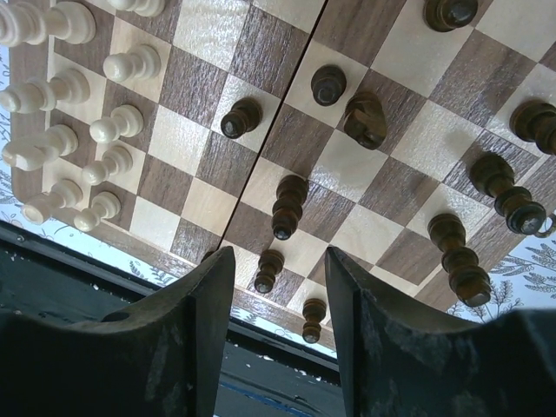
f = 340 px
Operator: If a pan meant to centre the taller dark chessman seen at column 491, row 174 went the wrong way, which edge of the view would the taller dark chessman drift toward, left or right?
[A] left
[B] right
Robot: B
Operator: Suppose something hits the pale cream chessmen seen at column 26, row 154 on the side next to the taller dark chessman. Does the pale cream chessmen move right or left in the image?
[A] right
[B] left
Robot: B
